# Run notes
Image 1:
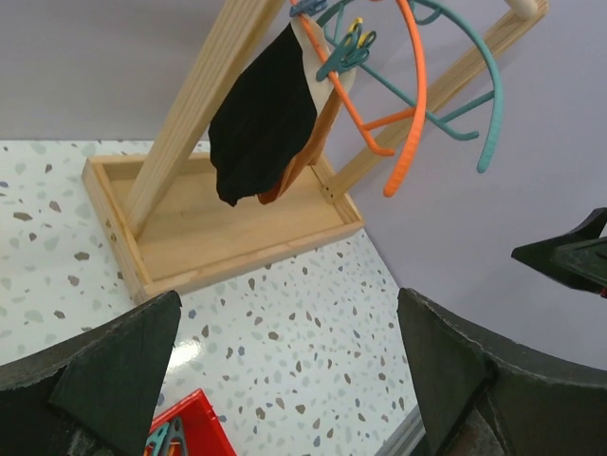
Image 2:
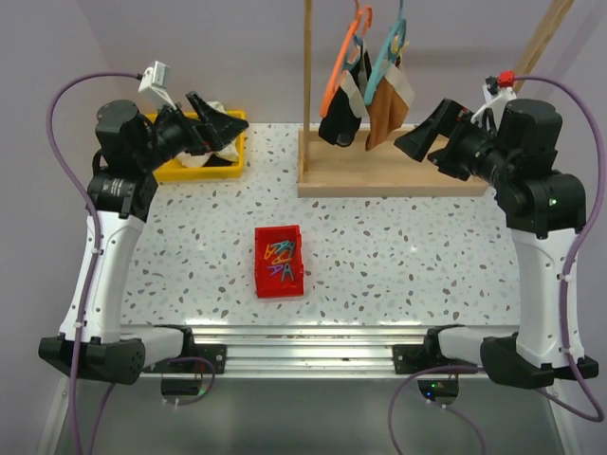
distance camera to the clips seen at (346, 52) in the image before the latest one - 14.9 inches
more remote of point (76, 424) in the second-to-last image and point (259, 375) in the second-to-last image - Point (259, 375) in the second-to-last image
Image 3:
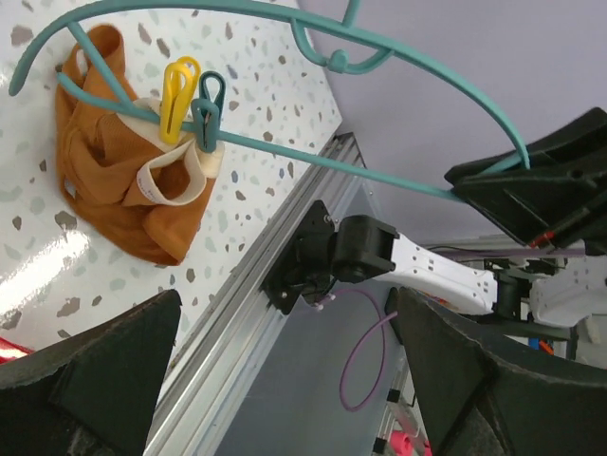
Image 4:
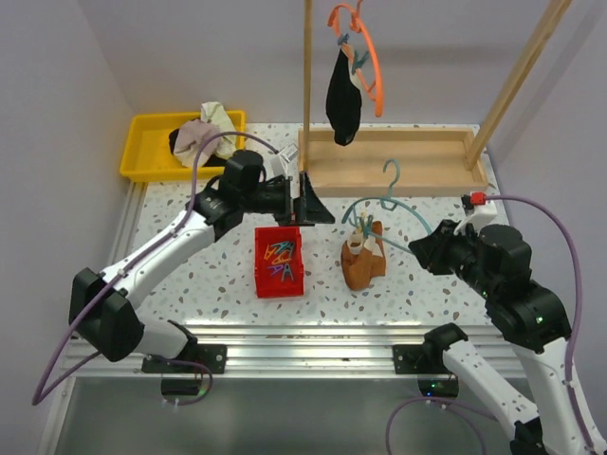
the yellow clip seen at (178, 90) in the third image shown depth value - 8.9 inches
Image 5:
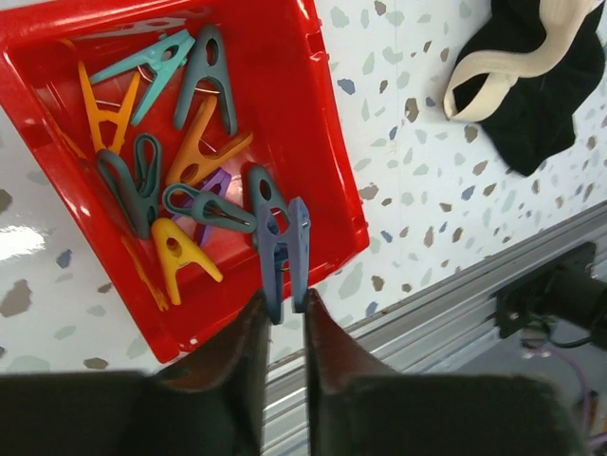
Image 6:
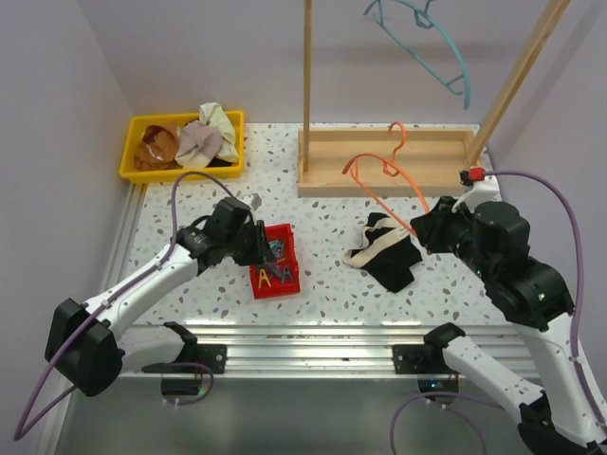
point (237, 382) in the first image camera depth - 22.6 inches
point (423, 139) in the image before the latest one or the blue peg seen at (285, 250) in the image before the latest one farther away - Point (423, 139) in the image before the latest one
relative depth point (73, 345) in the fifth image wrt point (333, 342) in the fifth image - 5.2 inches
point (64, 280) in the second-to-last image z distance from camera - 8.2 inches
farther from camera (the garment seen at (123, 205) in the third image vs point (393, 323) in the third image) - Point (393, 323) in the third image
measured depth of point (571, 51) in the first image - 26.0 inches
